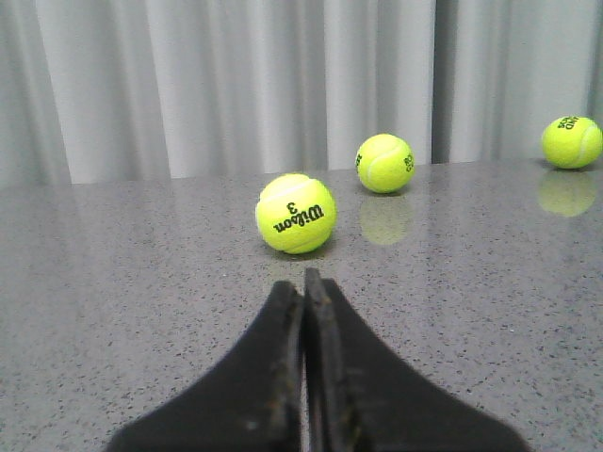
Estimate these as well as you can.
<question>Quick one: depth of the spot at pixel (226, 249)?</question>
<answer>Maybe 16.4 inches.</answer>
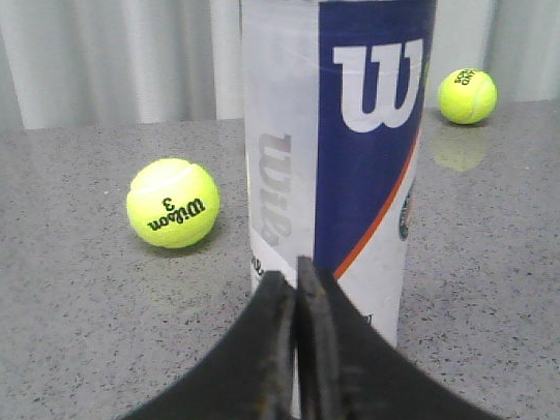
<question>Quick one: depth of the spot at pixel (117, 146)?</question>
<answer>Maybe 22.5 inches.</answer>
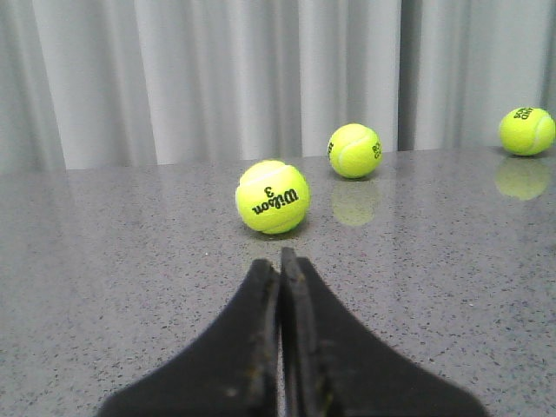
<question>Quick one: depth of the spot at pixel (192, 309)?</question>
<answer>Maybe 11.5 inches.</answer>
